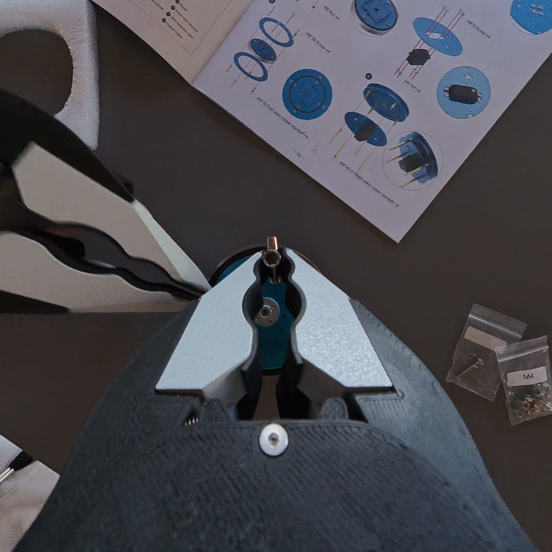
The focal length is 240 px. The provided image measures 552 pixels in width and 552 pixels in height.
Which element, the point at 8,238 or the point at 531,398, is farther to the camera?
the point at 531,398

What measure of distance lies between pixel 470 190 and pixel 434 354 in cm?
13.2

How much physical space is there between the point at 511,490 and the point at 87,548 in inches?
11.23

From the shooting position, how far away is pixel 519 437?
0.18 m

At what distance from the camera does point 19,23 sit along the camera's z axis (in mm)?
193

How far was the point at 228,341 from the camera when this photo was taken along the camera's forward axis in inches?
3.07

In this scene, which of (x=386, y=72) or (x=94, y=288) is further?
(x=386, y=72)

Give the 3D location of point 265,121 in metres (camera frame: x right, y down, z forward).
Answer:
(-0.008, -0.124, 0.190)

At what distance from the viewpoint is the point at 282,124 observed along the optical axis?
19.0 centimetres

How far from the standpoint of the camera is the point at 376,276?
188mm

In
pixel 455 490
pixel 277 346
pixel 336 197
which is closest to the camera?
pixel 455 490

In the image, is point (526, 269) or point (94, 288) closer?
point (94, 288)

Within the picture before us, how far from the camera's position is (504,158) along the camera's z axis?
0.18 meters

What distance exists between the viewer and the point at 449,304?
0.18m

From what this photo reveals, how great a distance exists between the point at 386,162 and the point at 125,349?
0.857 ft

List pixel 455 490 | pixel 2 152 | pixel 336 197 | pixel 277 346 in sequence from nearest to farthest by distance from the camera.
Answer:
pixel 455 490 → pixel 2 152 → pixel 277 346 → pixel 336 197

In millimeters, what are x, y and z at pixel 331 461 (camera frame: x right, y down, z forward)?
(11, 37, 47)

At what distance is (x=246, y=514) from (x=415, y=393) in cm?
4.8

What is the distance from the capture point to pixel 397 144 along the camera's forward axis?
0.19 meters

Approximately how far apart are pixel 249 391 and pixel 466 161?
0.23 m

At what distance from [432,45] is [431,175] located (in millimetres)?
101

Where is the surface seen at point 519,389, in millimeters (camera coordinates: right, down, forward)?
(187, 87, 180)

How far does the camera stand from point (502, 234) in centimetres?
18.2
